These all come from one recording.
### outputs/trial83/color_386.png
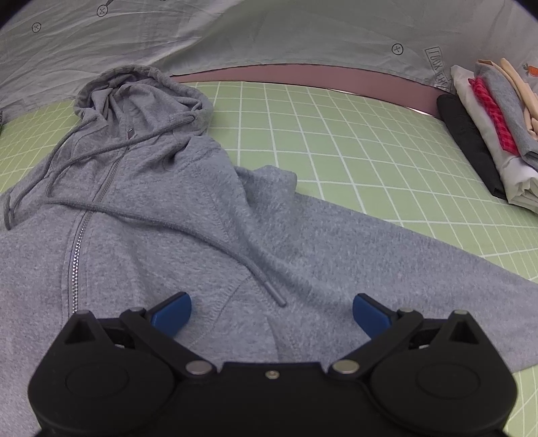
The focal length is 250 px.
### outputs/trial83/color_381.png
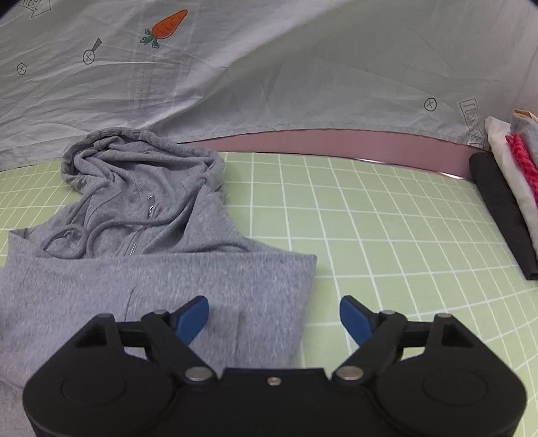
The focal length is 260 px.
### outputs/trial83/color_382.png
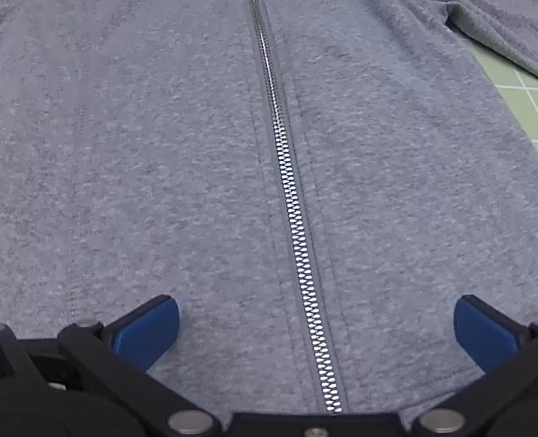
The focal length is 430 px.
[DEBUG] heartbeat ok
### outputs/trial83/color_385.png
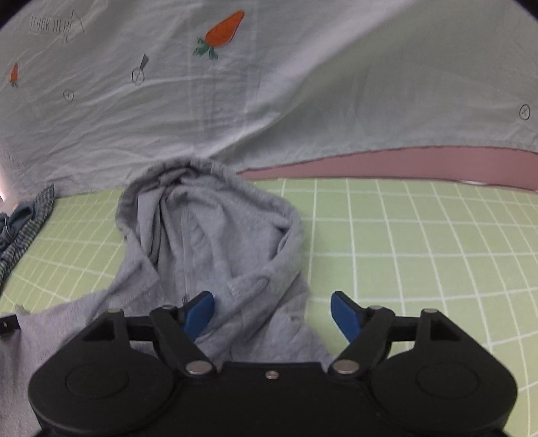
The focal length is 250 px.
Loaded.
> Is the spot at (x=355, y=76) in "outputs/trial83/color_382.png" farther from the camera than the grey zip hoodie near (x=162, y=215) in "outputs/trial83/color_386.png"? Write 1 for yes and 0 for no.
1
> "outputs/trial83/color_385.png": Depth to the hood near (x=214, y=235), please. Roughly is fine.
Roughly 23 centimetres
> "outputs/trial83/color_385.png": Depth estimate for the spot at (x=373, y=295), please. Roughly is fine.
Roughly 18 centimetres
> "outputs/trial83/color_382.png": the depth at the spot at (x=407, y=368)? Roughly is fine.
Roughly 15 centimetres
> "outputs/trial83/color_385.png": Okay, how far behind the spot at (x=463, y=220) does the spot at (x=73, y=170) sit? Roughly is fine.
Roughly 17 centimetres
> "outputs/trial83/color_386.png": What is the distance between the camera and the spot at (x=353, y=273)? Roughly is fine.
Roughly 17 centimetres
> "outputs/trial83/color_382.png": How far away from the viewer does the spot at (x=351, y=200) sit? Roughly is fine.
Roughly 19 centimetres
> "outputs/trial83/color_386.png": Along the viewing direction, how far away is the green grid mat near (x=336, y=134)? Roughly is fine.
Roughly 30 centimetres
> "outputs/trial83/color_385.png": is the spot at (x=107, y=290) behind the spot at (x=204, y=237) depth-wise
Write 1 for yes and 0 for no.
0
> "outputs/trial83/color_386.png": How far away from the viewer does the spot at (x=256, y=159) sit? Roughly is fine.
Roughly 25 centimetres
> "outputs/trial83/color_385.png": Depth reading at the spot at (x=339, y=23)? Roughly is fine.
Roughly 18 centimetres
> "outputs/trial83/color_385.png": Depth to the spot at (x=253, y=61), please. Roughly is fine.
Roughly 23 centimetres
